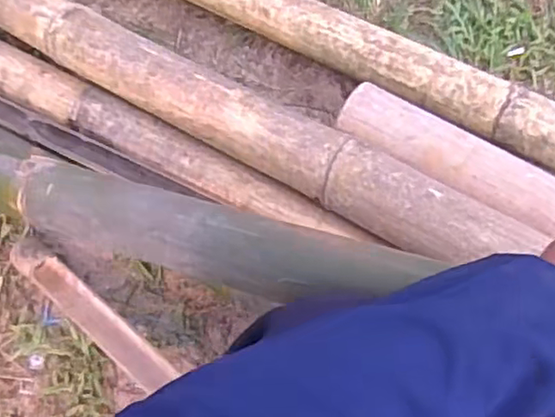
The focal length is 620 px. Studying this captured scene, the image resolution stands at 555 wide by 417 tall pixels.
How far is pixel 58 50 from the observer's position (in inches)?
31.46

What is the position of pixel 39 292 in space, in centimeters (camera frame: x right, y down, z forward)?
(-29.2, 10.4, 78.8)

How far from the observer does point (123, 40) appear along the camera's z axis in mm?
760

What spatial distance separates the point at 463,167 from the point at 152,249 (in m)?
0.329

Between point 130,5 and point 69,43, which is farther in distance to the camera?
point 130,5

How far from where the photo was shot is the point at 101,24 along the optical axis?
0.779 metres

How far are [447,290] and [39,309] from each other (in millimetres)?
592

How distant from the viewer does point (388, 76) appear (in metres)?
0.754

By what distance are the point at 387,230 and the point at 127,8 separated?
57.7 centimetres

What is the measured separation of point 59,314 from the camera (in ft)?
2.535

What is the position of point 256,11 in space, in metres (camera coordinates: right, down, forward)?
(-0.027, -0.258, 0.824)

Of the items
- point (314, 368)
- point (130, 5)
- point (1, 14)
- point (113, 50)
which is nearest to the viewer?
point (314, 368)

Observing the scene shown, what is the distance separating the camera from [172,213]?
54.1cm

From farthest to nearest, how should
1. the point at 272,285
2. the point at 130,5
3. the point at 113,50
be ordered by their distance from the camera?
the point at 130,5 → the point at 113,50 → the point at 272,285

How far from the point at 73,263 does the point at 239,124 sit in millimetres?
295

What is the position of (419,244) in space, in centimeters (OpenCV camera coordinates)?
(14.1, 3.6, 60.3)

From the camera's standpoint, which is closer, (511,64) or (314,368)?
(314,368)

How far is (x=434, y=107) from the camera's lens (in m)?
0.735

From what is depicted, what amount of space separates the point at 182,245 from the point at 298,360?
0.971 ft

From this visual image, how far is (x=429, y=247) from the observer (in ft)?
1.954

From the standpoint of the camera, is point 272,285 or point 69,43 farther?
point 69,43

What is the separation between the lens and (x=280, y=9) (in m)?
0.804

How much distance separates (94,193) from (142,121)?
205mm
